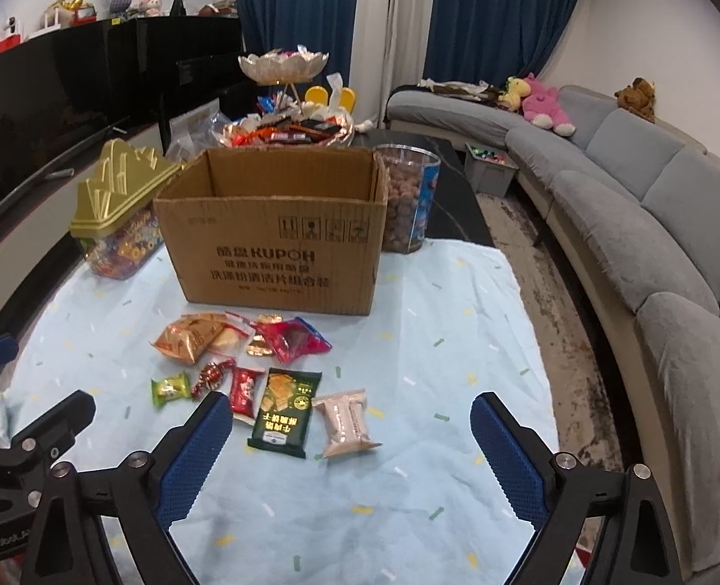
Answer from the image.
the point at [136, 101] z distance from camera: 123 cm
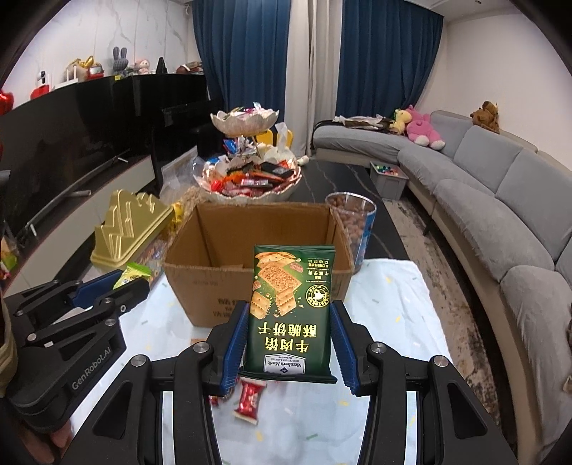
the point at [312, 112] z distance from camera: 214 cm
